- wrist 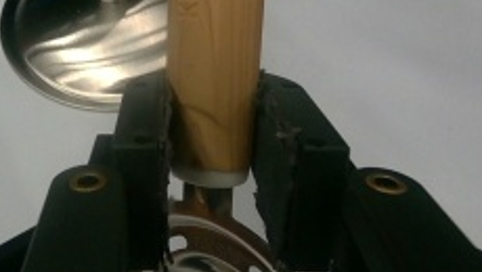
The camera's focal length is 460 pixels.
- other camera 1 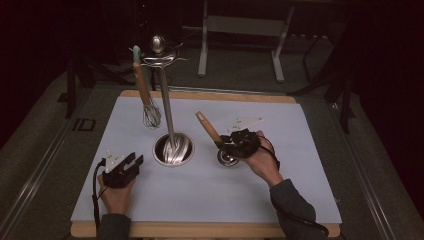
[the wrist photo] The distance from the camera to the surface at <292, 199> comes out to 81 millimetres.
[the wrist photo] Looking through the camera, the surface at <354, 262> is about 75 millimetres away.
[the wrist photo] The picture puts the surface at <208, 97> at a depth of 95 millimetres.
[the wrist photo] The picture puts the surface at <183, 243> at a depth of 94 millimetres.
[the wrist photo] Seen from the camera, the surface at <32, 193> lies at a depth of 224 millimetres.
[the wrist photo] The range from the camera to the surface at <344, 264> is 78 millimetres.
